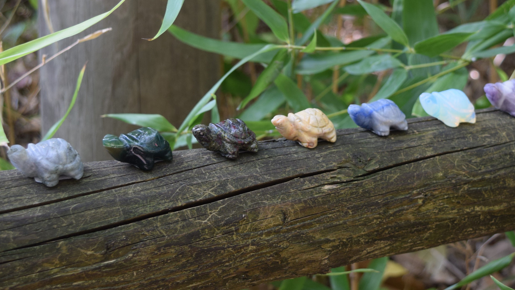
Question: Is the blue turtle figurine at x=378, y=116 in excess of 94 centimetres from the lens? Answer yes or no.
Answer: No.

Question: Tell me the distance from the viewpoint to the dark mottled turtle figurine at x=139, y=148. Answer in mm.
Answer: Roughly 355 millimetres.

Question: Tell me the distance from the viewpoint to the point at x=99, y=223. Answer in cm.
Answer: Roughly 32.7 centimetres.

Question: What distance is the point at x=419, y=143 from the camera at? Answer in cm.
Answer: Roughly 41.5 centimetres.

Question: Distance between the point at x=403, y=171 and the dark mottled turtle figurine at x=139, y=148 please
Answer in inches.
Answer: Roughly 7.1 inches.

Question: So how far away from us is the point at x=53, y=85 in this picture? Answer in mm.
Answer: Roughly 541 millimetres.

